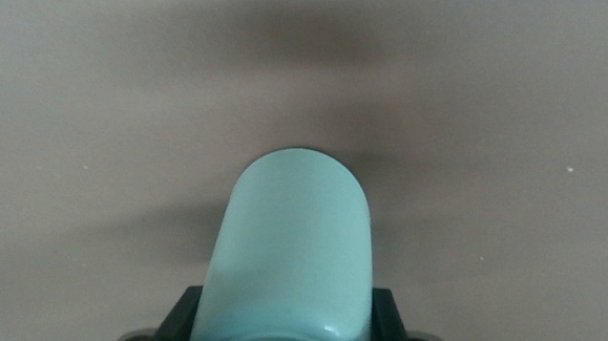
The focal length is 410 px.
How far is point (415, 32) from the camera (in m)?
0.155
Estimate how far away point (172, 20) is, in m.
0.155
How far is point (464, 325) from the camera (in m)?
0.213
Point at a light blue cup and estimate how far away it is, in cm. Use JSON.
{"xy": [279, 339], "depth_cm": 11.2}
